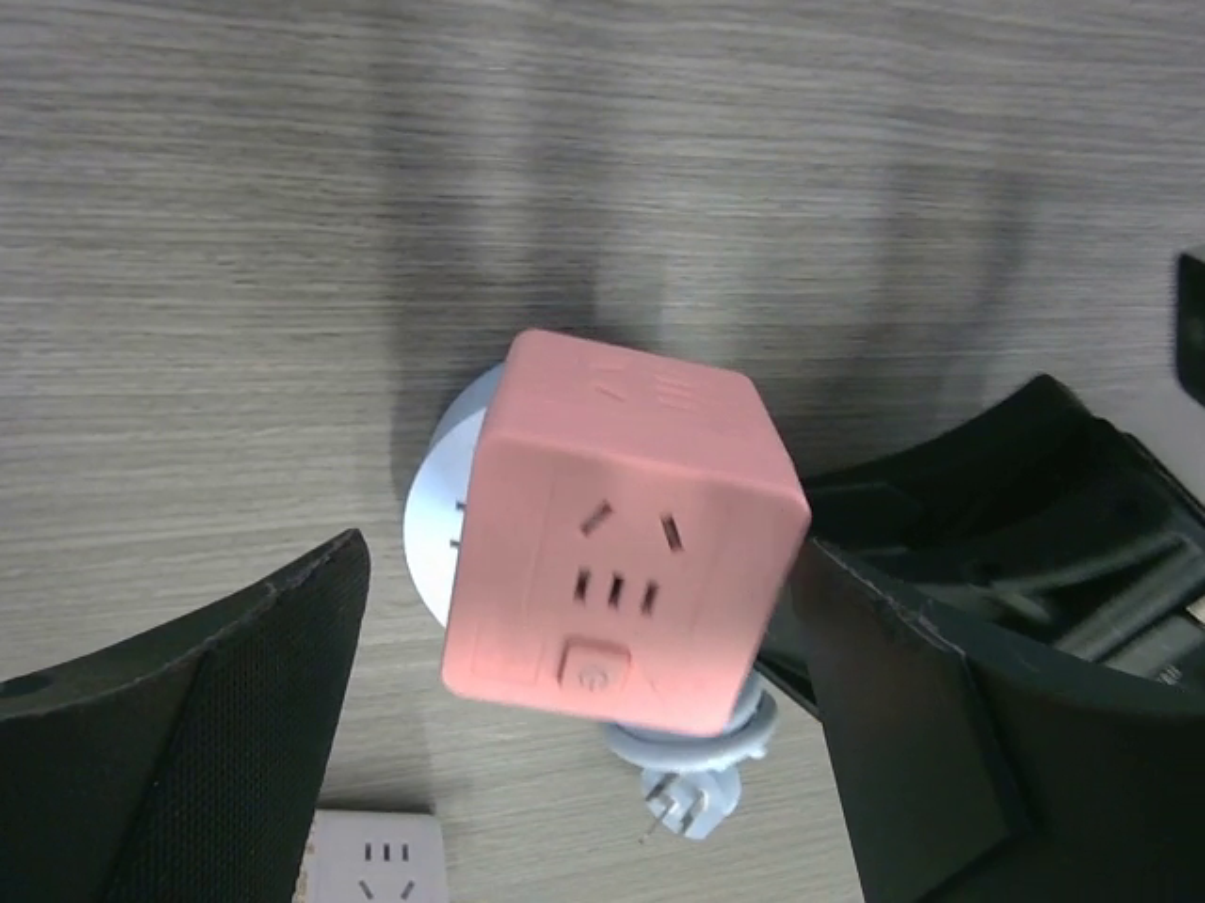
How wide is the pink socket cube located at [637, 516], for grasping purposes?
To fit around the pink socket cube located at [637, 516], the fingers should spread 5.8 centimetres.
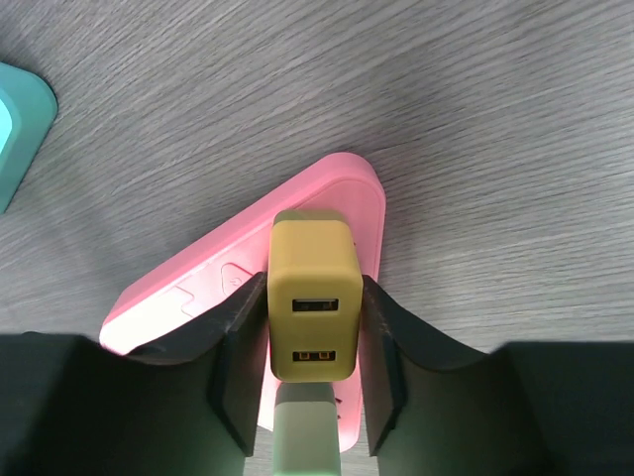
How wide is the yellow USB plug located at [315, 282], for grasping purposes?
To fit around the yellow USB plug located at [315, 282], the fingers should spread 2.7 centimetres.
